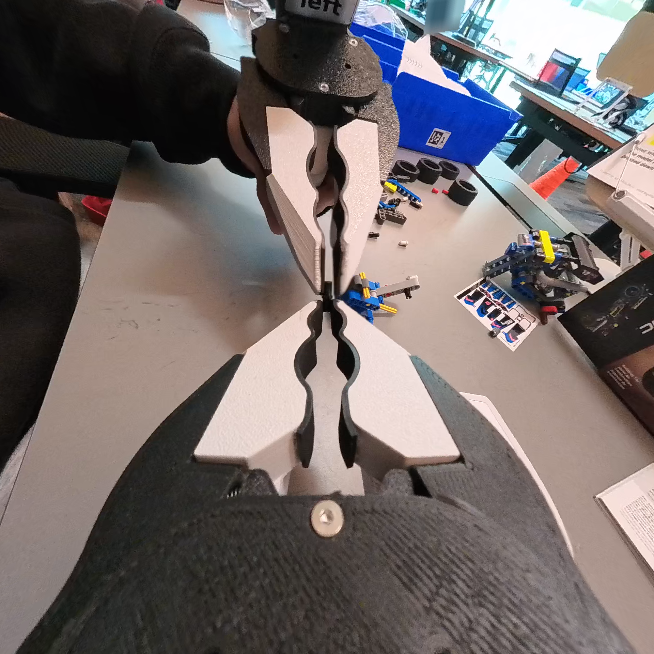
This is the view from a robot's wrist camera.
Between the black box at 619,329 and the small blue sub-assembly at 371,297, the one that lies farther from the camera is the black box.
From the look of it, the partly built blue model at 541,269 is 12.1 inches from the camera.
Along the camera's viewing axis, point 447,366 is 9.3 inches out.
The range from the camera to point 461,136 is 21.1 inches.
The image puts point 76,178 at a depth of 11.1 inches.
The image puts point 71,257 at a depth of 8.5 inches.
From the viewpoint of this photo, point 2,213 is 7.7 inches away.
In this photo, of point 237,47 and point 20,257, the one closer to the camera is point 20,257.
